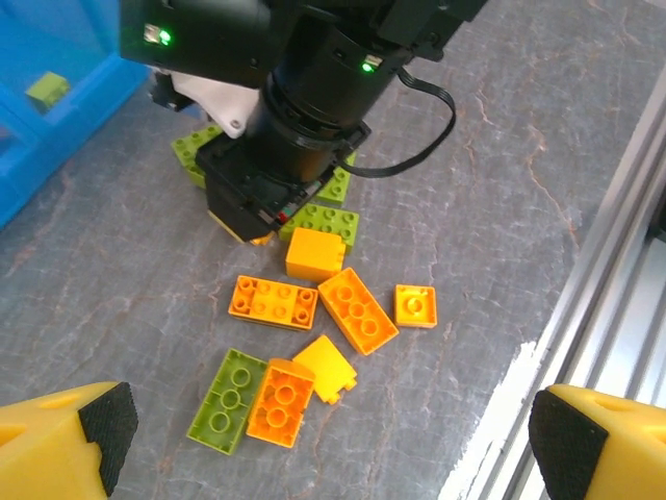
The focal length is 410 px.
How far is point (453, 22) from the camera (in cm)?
15.5
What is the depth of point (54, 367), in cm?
30.2
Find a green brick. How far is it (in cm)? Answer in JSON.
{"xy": [219, 426], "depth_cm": 27.6}
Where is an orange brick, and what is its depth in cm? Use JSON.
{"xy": [272, 302], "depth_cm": 31.5}
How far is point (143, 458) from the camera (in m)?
0.280
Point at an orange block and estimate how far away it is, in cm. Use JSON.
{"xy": [287, 384], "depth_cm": 27.2}
